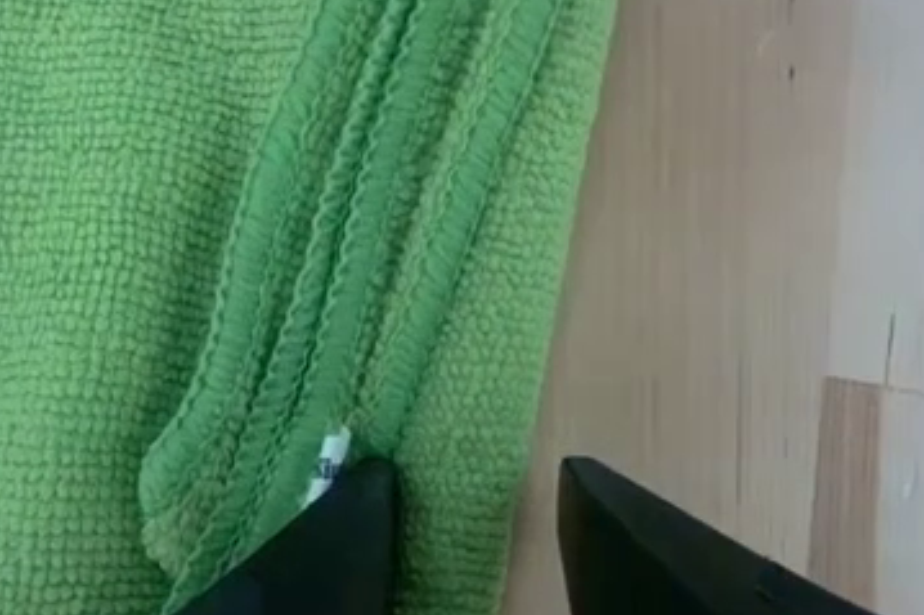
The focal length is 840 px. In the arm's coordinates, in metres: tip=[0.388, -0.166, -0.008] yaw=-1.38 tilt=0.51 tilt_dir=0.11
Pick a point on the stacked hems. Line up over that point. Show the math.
Stacked hems: at (294, 433)
Going straight down, the gripper lands at: (467, 499)
Error right in the image: about -0.023 m
Error up in the image: about 0.008 m
Image right, in the arm's axes = (cos(yaw), sin(yaw)) = (cos(-1.38), sin(-1.38)) = (0.190, -0.982)
Image up, in the arm's axes = (-sin(yaw), cos(yaw)) = (0.982, 0.190)
Move = error right * image right + error up * image up = -0.023 * (0.190, -0.982) + 0.008 * (0.982, 0.190) = (0.003, 0.024) m
Goal = tip + move = (0.388, -0.166) + (0.003, 0.024) = (0.391, -0.142) m
Distance to move = sqrt(0.003^2 + 0.024^2) = 0.024 m
Lined up before the move (within 0.02 m)? 0.024 >= 0.02, so no
